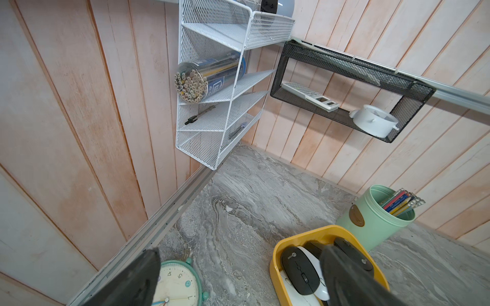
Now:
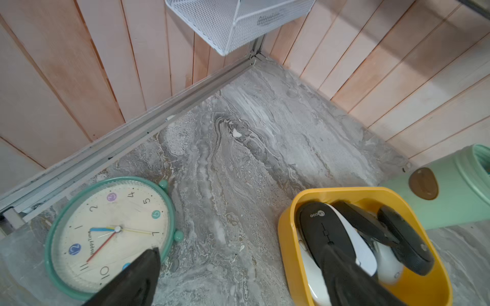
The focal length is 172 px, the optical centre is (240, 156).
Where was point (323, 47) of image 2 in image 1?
[275, 132]
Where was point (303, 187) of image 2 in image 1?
[282, 237]
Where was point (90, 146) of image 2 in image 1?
[126, 244]
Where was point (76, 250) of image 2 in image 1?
out of view
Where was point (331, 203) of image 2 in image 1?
[303, 245]
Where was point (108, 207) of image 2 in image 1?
[157, 286]
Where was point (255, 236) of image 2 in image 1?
[256, 284]
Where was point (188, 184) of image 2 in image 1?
[202, 256]
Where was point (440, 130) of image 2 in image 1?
[365, 171]
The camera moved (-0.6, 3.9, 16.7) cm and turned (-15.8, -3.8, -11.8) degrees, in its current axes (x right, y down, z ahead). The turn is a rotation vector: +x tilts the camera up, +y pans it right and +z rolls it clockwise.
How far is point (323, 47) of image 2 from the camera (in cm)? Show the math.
Same point in image 1: (275, 132)
Lens distortion: small, but non-square pixels can throw off triangulation
Depth by eye ≈ 45.9 cm
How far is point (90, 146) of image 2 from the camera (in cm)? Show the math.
Same point in image 1: (126, 244)
Lens distortion: small
With the camera's turn undone = (126, 244) rotated by (15.8, 3.8, 11.8) degrees = (140, 168)
Shift in x = 140 − 90 = 50 px
Pixels from centre = 140 − 240 = -100 px
Depth = (focal length × move right − pixels from centre × move ahead) / shift = (172 × (-0.6) − (-100) × 16.7) / 50 = (-103.2 − (-1670)) / 50 = 1566.8 / 50 = 31.3 cm
